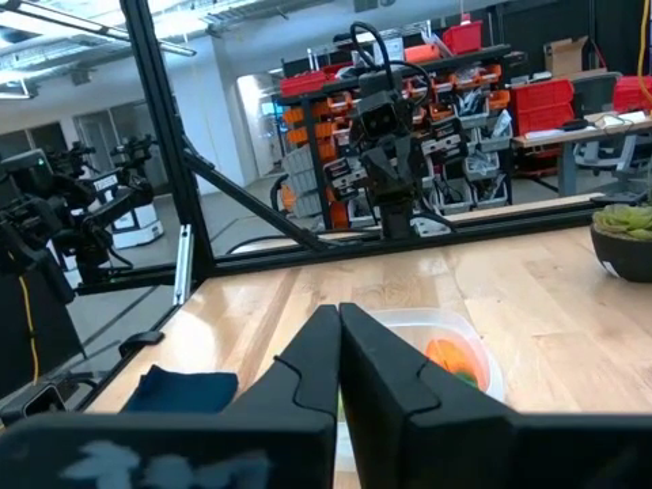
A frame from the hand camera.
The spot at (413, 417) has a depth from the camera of 0.06 metres.
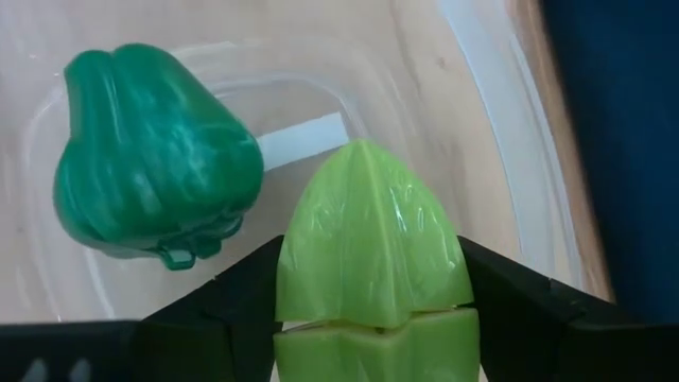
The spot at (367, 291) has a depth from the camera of 0.08 metres.
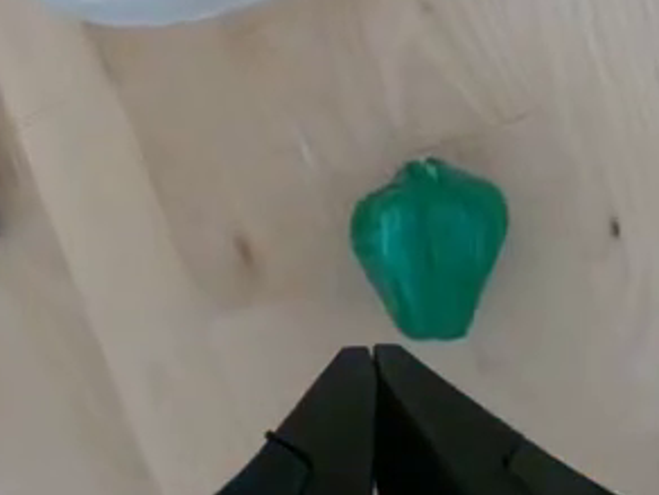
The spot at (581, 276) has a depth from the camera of 0.26 metres.
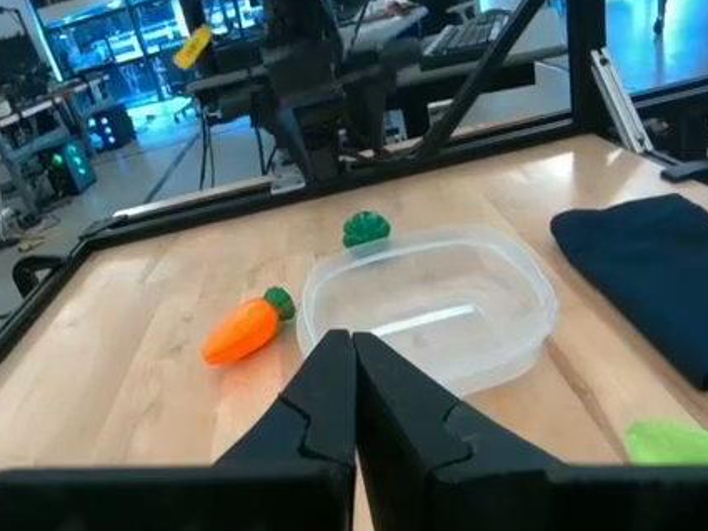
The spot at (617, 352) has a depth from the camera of 0.37 metres.
